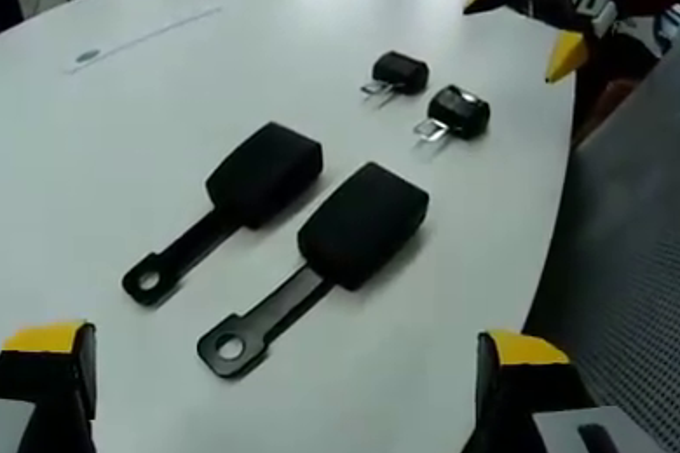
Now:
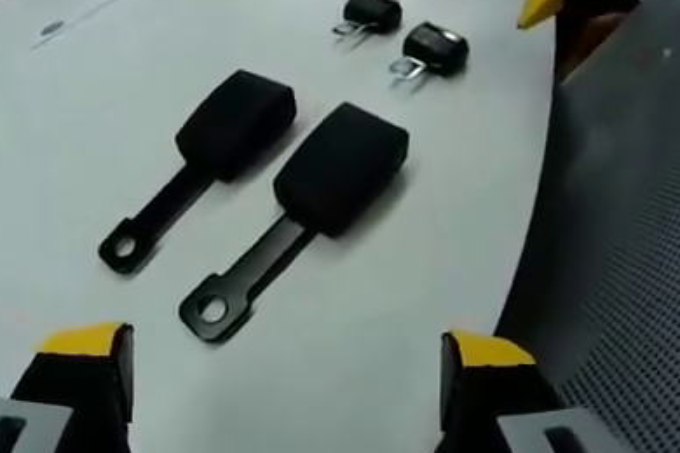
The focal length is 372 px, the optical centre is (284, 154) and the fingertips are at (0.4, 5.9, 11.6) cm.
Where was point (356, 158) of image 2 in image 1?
[378, 216]
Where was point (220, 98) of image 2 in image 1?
[251, 148]
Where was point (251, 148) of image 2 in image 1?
[278, 199]
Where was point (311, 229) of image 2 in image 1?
[329, 280]
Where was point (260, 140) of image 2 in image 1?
[287, 191]
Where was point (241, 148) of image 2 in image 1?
[268, 198]
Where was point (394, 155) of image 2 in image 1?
[414, 216]
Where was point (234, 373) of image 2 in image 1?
[249, 408]
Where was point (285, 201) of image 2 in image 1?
[307, 251]
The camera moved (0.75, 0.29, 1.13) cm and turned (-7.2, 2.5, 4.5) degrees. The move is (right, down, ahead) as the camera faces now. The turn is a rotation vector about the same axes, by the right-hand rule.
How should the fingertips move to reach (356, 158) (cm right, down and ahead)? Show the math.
Match in image 1: (378, 216)
Lens distortion: small
With the camera's turn undone = (378, 216) rotated by (7.2, -2.5, -4.5) degrees = (363, 162)
Shift in x = 363 - 356 = 7 px, too small to triangulate
Depth ≈ 20.1 cm
Right of the camera = (x - centre x) · depth / focal length = (356 - 284) · 20.1 / 372 = 3.9 cm
Down from the camera = (y - centre y) · depth / focal length = (158 - 154) · 20.1 / 372 = 0.2 cm
Offset = (right, down, depth) - fingertips = (3.9, 0.2, 20.1) - (0.4, 5.9, 11.6) = (3.5, -5.7, 8.5) cm
Between the fingers? no
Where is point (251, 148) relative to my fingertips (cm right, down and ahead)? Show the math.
Match in image 1: (278, 199)
Lens distortion: small
With the camera's turn undone = (278, 199) rotated by (7.2, -2.5, -4.5) degrees = (264, 153)
Shift in x = 264 - 251 = 13 px
Pixels from centre = 264 - 284 = -20 px
Depth = (focal length · move right - pixels from centre · move ahead) / shift = (372 · 0.75 - (-20) · 1.13) / 13 = (279 - (-22.6)) / 13 = 301.6 / 13 = 23.2 cm
Right of the camera = (x - centre x) · depth / focal length = (251 - 284) · 23.2 / 372 = -2.1 cm
Down from the camera = (y - centre y) · depth / focal length = (148 - 154) · 23.2 / 372 = -0.4 cm
Offset = (right, down, depth) - fingertips = (-2.1, -0.4, 23.2) - (0.4, 5.9, 11.6) = (-2.5, -6.3, 11.6) cm
Between the fingers? no
